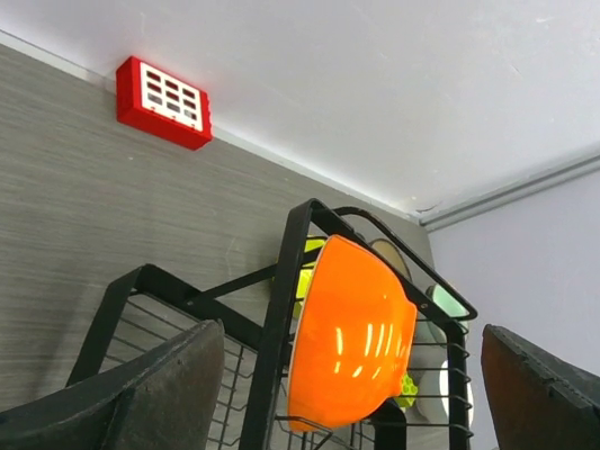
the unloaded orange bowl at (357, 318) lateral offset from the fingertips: Right 0.2 cm.
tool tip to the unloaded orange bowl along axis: 6.2 cm.
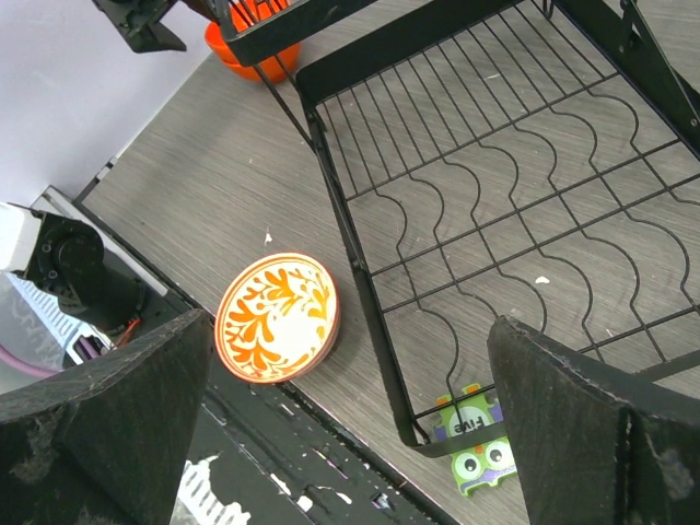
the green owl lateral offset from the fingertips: Right 8.9 cm.
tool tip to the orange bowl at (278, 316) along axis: 16.8 cm.
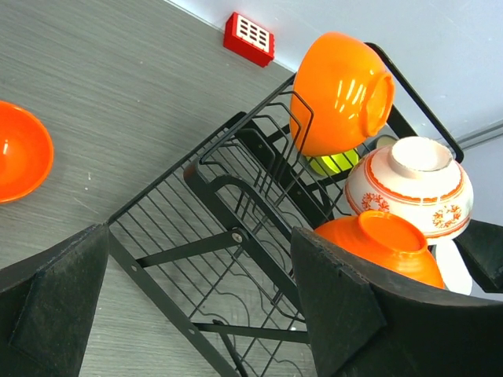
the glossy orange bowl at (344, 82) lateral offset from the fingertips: Right 11.8 cm.
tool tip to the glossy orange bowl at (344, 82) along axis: 16.3 cm.
